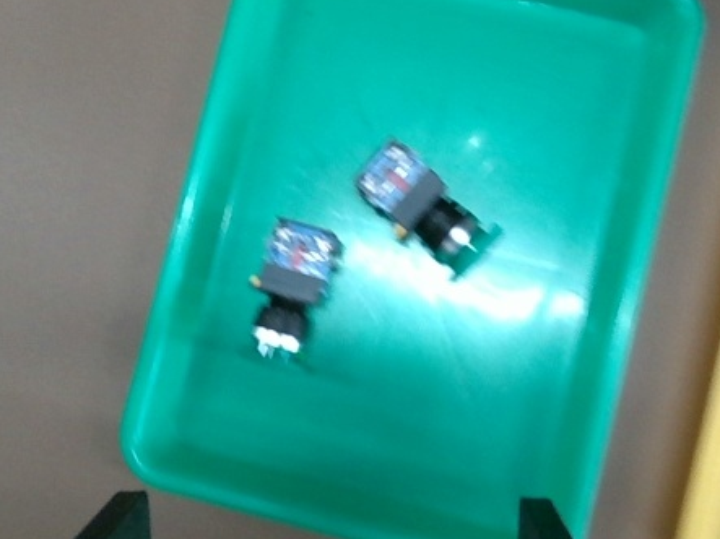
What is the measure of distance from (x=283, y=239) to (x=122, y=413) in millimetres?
130

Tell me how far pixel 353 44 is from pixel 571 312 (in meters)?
0.199

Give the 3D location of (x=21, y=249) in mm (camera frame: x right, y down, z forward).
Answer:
(-201, -12, 379)

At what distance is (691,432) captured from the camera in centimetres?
33.8

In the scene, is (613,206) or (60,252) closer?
(613,206)

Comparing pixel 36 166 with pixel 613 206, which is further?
pixel 36 166

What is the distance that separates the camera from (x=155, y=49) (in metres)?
0.380

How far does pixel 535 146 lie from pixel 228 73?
0.578ft

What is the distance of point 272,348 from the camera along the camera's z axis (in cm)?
34.9

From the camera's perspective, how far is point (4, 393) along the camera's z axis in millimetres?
373

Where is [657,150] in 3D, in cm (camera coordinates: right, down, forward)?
(15.8, -6.4, 32.9)

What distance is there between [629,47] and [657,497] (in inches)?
10.01

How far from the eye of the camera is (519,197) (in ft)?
1.167

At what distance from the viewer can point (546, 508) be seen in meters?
0.136

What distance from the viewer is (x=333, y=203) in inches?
14.40

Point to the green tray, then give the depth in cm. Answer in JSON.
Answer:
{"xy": [343, 38], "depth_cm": 37.0}

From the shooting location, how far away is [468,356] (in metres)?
0.352
